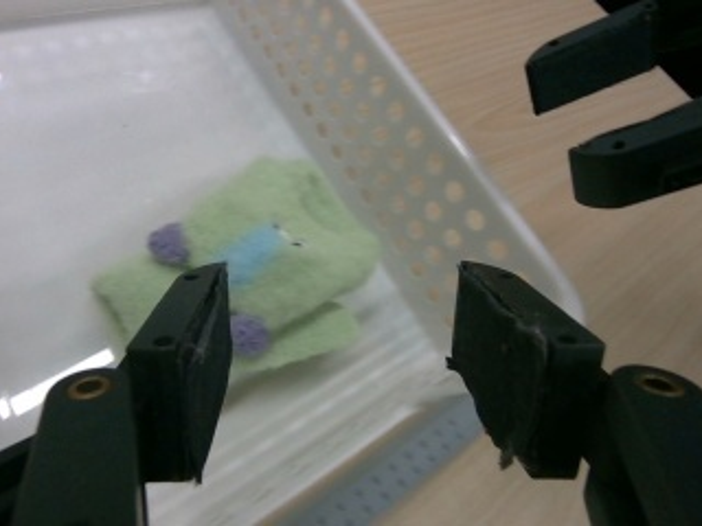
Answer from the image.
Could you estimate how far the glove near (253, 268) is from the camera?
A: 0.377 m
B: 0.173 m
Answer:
B
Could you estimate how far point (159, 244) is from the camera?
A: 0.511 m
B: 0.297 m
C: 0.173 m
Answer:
C
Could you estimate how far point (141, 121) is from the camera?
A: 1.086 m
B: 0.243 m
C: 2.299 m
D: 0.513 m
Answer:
B
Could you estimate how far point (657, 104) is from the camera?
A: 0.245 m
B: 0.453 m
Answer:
B
